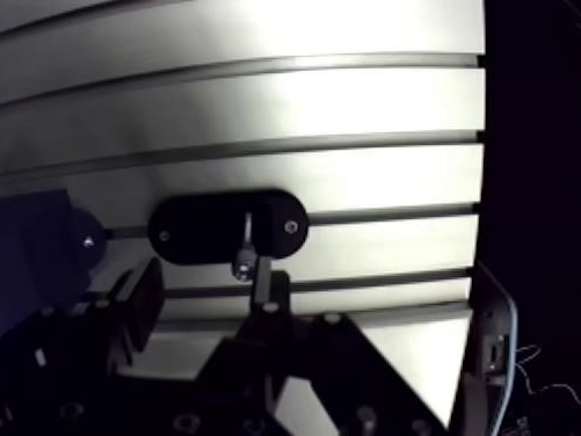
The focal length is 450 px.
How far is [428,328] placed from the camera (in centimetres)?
30.7

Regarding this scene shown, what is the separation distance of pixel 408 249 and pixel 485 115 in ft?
0.349

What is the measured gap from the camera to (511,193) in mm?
1288

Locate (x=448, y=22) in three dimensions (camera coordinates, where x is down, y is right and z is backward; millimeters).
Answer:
(-120, 96, -241)

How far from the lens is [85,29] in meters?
0.238

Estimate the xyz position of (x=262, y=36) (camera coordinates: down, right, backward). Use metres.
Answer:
(-0.106, -0.016, -0.245)

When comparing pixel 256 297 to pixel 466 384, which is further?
pixel 466 384

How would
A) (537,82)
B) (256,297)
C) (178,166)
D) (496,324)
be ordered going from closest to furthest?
(256,297) < (178,166) < (496,324) < (537,82)

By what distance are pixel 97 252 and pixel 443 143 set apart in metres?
0.242

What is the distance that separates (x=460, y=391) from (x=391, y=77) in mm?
266

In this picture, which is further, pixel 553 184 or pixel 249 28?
pixel 553 184

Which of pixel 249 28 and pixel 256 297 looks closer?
pixel 256 297

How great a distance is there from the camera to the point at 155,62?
0.816 ft

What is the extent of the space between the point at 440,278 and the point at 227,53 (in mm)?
212

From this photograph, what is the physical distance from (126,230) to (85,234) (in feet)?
0.099

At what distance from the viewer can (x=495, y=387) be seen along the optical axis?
0.320 m

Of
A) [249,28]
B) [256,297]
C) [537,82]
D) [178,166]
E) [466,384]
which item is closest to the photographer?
[256,297]

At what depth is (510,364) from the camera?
0.309 m

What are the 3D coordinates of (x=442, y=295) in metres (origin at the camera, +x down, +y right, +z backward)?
(0.057, 0.112, -0.313)

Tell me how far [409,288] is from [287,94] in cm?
16.0

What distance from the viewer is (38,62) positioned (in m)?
0.244

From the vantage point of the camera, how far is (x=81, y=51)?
244 millimetres

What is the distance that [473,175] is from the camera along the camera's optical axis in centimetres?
27.8
